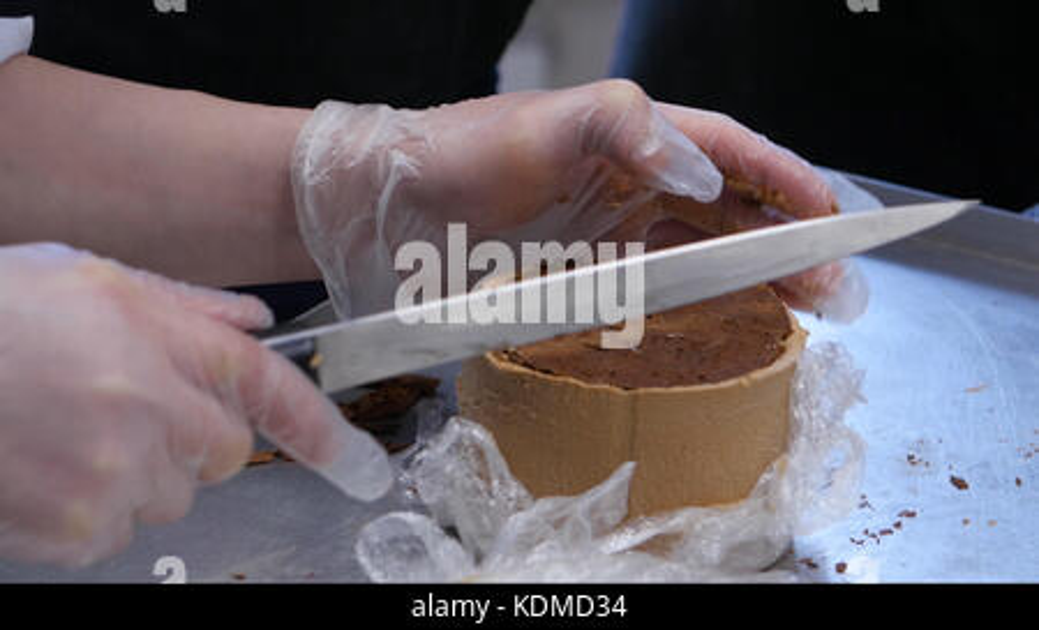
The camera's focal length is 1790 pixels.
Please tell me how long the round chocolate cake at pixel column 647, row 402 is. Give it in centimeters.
12.3 cm
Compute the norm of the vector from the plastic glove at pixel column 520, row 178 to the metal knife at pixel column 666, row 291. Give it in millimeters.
105 mm
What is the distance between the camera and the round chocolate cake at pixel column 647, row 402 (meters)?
0.660 m
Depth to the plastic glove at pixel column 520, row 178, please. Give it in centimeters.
74.2 cm
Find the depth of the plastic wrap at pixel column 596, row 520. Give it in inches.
26.7 in
